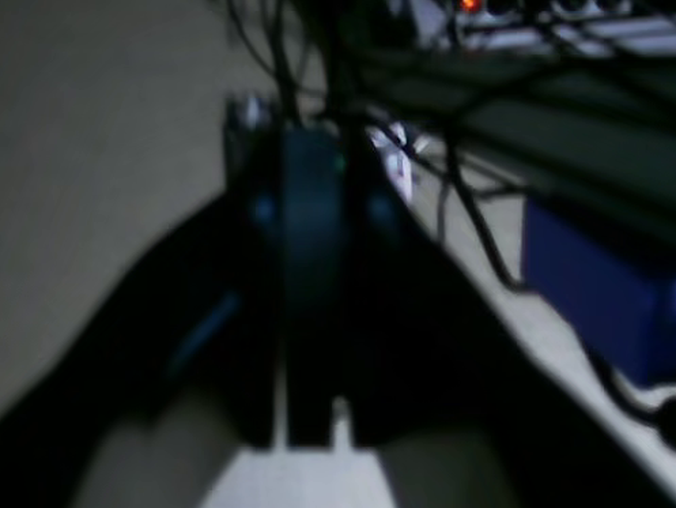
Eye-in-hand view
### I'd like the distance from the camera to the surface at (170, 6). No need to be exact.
around 90 centimetres

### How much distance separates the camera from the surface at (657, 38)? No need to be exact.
around 94 centimetres

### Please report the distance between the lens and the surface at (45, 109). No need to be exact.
around 91 centimetres

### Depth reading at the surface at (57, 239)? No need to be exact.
around 95 centimetres

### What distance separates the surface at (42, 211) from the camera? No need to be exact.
around 94 centimetres

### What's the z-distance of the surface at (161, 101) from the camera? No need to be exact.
around 92 centimetres

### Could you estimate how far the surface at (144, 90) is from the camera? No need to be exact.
around 92 centimetres

